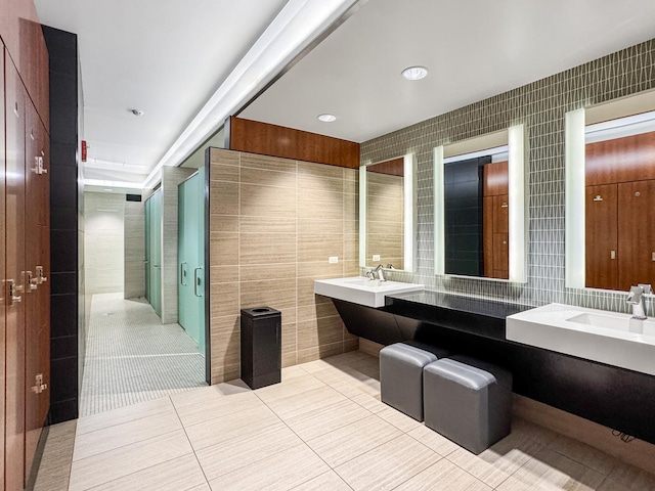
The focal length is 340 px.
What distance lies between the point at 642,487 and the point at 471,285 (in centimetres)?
153

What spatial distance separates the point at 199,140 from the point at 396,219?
2.65 metres

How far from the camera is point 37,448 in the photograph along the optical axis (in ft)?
6.93

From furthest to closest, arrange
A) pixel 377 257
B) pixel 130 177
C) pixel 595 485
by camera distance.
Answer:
pixel 130 177 → pixel 377 257 → pixel 595 485

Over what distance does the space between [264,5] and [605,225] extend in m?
2.65

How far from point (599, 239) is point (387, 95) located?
1.83 meters

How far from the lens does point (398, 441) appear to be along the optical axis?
2.33 meters

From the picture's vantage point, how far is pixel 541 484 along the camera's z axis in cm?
191

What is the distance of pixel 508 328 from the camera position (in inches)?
81.4

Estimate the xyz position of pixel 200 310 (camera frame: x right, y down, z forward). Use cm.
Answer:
(-159, 81, 425)

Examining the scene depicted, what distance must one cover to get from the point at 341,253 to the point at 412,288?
1.11m

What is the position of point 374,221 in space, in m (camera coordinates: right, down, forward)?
(0.53, -0.28, 3.92)

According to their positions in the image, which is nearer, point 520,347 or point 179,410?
point 520,347

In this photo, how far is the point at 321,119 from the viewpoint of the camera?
3314 millimetres

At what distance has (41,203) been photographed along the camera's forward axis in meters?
2.11

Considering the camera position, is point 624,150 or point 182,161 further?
point 182,161

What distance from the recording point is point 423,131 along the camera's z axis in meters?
3.34

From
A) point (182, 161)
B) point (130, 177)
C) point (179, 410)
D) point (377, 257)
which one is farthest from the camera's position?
point (130, 177)

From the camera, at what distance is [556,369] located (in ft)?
7.24

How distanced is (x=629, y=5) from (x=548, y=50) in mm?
418

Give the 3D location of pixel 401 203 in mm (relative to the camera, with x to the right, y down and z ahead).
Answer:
(778, -445, 3580)

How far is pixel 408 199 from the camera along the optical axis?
350 cm

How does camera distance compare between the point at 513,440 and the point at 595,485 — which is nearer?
the point at 595,485
